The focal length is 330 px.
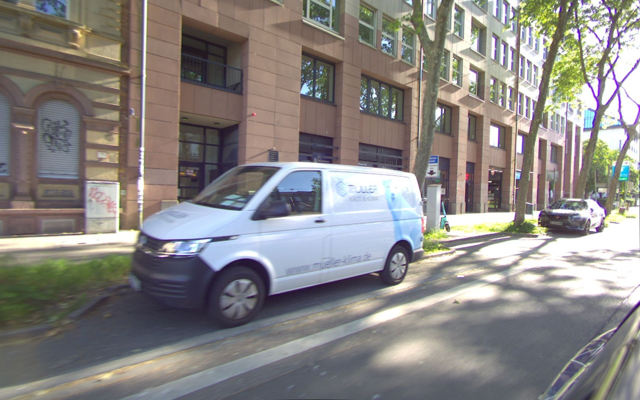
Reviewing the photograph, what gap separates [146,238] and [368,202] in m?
3.10

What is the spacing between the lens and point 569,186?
135 ft

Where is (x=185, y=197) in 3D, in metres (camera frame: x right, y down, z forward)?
(-1.92, 0.02, 4.89)

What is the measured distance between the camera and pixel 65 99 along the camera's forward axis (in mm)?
9422

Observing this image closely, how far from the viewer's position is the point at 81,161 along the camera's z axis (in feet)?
31.3

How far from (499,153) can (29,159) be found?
30.2m

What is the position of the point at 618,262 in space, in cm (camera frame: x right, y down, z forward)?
(736, 154, 804)

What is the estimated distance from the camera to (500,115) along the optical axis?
88.1 ft

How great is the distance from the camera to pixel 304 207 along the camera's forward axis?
15.5 ft

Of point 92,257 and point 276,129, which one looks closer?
point 92,257

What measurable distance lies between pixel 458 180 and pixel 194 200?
2307 cm

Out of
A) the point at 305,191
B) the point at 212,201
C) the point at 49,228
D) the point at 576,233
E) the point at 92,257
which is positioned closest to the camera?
the point at 212,201

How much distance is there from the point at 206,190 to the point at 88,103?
24.2 ft

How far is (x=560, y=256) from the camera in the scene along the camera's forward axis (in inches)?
343

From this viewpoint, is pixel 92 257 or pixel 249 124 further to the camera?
pixel 249 124

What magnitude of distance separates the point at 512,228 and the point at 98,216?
48.2ft

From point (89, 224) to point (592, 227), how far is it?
19.0 meters

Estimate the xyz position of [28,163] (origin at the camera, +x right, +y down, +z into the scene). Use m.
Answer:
(-7.56, -0.83, 8.72)

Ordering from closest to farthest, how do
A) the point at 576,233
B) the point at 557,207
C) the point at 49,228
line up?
1. the point at 49,228
2. the point at 576,233
3. the point at 557,207

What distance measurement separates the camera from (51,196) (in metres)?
9.17

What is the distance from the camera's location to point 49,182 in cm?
910

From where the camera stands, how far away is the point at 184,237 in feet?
11.6

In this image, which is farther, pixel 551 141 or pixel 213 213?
pixel 551 141
